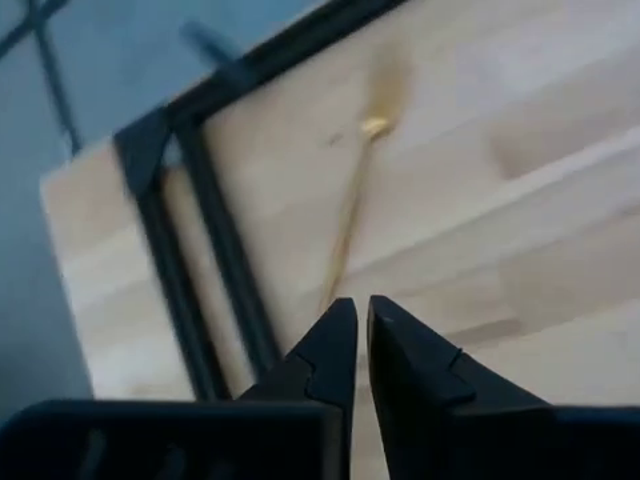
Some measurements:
[INFO] depth to the slim gold fork seen at [355, 200] (inches): 12
[INFO] the point at [207, 352] depth value (inches): 12
[INFO] measured depth of the point at [63, 55] (inches): 54
